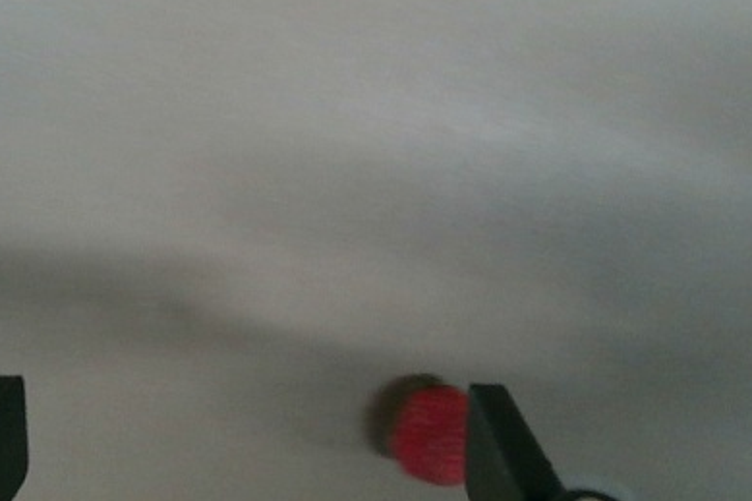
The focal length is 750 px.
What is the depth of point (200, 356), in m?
0.24
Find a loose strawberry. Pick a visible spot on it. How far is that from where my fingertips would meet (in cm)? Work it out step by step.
Where the fingertips would meet: at (247, 425), depth ≈ 16.4 cm
Loose strawberry: at (433, 434), depth ≈ 23.6 cm
Ahead = object depth - fingertip depth = 23.6 - 16.4 = 7.2 cm
Right of the fingertips ≈ 5.5 cm
Down from the fingertips ≈ 3.0 cm
Distance = √(ahead² + right² + down²) = √(7.2² + 5.5² + 3.0²) = 9.5 cm
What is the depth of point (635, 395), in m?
0.27
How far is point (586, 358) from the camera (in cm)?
26.1
